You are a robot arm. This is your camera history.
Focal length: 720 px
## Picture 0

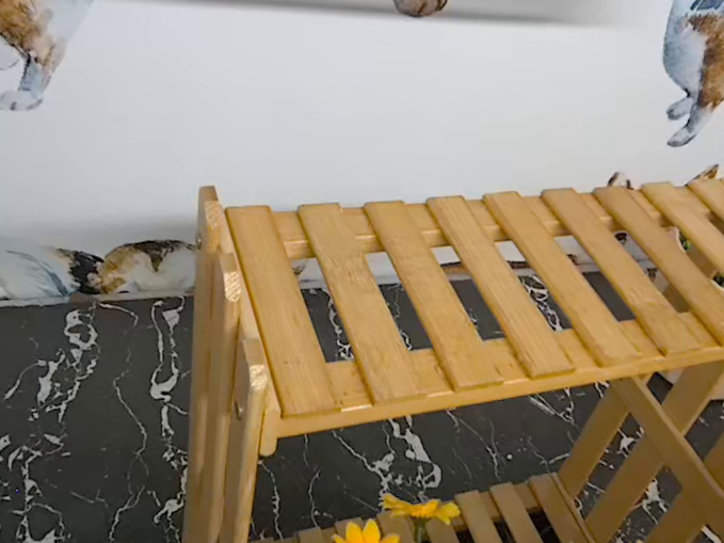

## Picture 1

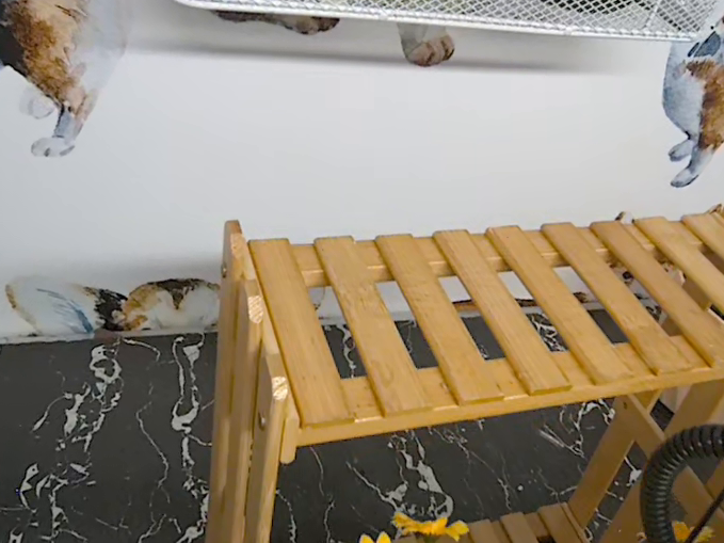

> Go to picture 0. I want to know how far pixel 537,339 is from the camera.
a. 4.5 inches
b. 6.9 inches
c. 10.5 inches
c
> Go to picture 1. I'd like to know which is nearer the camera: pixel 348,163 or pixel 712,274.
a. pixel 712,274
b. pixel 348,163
a
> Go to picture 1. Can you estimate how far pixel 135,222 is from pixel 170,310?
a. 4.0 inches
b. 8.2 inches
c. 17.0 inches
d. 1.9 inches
a
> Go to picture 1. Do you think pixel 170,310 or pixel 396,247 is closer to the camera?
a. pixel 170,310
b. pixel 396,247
b
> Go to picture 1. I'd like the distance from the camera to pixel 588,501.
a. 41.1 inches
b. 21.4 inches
b
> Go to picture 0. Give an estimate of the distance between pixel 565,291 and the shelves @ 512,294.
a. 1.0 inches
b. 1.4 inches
a
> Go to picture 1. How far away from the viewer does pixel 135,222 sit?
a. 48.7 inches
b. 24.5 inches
b
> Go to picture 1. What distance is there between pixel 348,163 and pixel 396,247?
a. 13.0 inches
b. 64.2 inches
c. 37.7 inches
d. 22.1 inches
a
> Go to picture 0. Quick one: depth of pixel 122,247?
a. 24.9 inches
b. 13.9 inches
a
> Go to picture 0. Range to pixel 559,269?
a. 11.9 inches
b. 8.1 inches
a
